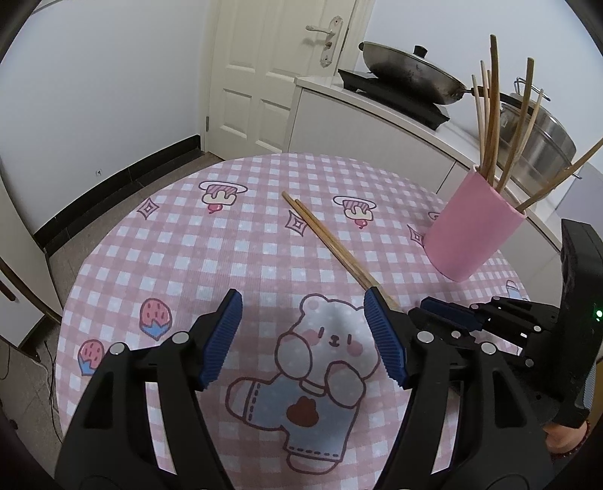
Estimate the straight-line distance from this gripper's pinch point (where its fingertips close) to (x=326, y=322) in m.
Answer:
0.049

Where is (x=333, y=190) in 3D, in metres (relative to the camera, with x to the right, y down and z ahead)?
(0.036, -0.051, 0.277)

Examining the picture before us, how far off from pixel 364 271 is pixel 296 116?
459mm

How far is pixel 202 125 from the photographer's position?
141.0 centimetres

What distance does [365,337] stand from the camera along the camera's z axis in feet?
0.524

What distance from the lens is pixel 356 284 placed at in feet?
0.631

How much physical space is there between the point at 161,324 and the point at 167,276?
40mm

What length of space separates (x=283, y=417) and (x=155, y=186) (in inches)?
57.99

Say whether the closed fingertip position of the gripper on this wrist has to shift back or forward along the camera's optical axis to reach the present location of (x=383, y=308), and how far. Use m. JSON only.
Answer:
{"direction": "back", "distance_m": 0.035}

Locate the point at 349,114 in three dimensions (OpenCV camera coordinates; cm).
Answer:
(9.9, -25.8, 45.4)

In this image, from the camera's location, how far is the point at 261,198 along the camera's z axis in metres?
0.242

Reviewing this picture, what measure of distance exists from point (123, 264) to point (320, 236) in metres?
0.181

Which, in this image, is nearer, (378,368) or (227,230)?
(378,368)

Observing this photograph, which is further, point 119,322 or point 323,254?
point 323,254

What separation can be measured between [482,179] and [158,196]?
0.319 metres

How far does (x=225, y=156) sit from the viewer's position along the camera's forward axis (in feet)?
4.898

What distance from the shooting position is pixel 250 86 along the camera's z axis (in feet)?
3.515

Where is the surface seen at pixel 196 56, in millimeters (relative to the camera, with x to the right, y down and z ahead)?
(-667, -1095, 1023)

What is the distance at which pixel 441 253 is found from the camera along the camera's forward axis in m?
0.218

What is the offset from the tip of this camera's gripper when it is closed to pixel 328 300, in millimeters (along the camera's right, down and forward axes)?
(20, 18, 46)

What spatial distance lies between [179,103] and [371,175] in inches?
56.72

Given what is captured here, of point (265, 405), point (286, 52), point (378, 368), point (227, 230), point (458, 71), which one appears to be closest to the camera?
point (265, 405)

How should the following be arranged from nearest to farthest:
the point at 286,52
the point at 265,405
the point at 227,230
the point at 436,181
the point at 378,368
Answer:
the point at 265,405 → the point at 378,368 → the point at 227,230 → the point at 436,181 → the point at 286,52

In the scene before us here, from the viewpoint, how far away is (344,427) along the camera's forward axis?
0.361 feet

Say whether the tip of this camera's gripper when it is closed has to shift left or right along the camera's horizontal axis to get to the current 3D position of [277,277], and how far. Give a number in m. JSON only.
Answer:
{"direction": "left", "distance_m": 0.020}

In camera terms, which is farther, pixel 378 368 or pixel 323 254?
pixel 323 254

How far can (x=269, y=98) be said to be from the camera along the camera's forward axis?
106.5cm
